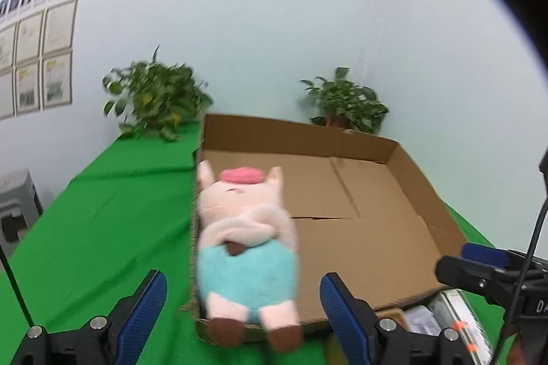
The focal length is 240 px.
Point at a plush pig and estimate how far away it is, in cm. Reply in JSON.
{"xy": [247, 250], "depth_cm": 21.2}
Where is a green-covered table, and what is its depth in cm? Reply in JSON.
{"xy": [103, 219], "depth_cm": 39.3}
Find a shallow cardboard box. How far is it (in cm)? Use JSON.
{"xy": [367, 219], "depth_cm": 38.8}
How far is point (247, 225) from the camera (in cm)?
21.5
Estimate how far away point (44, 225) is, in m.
0.350
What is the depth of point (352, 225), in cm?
37.0
